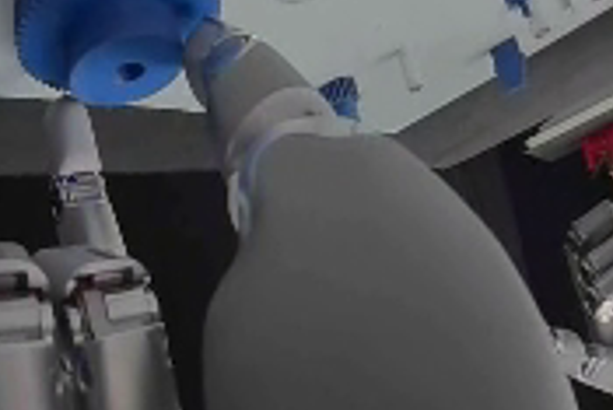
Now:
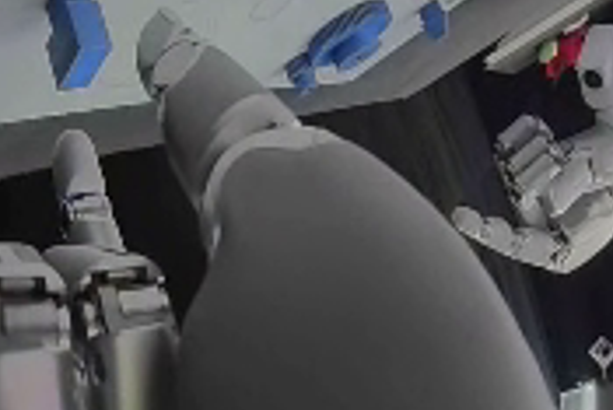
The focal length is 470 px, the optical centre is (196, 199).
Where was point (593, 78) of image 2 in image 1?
out of view
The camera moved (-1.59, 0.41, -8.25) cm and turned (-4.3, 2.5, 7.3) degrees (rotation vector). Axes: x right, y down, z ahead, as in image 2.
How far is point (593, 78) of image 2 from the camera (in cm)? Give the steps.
Match in image 1: out of view, so can't triangulate
Depth by eye ≈ 29.7 cm
